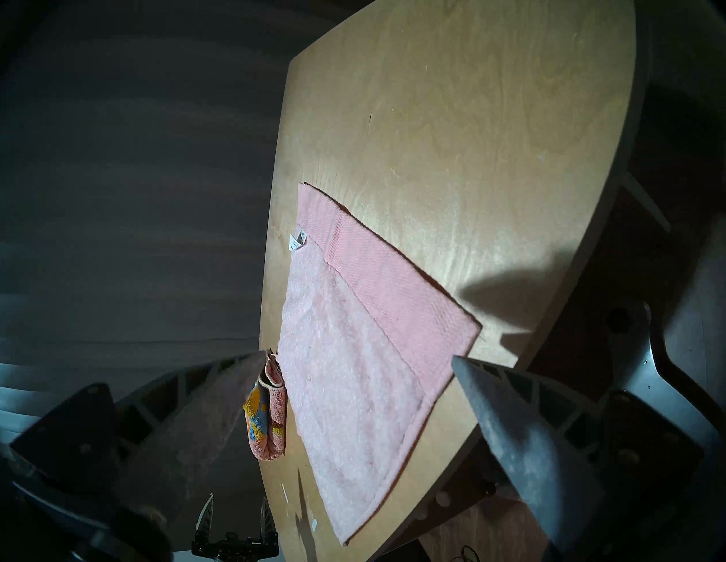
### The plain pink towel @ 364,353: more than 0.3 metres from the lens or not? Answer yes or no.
no

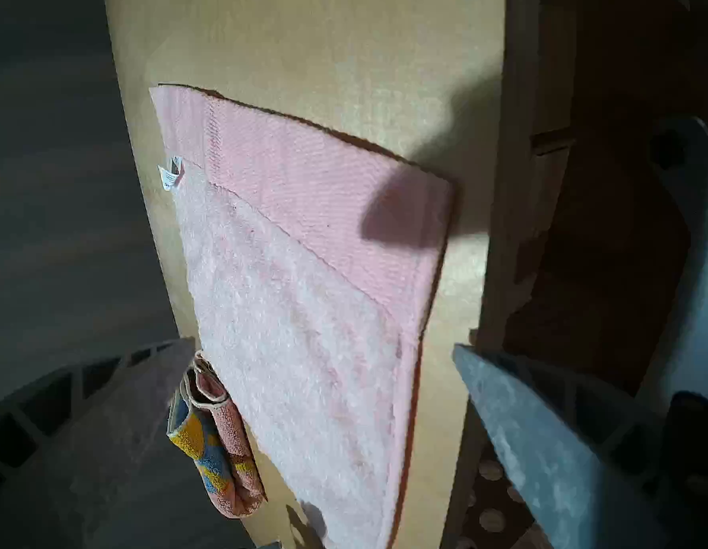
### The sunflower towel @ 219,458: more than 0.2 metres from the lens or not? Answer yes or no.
yes

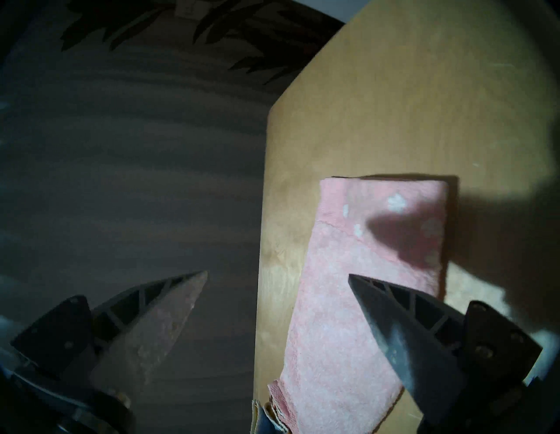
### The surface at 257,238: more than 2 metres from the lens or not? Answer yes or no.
no

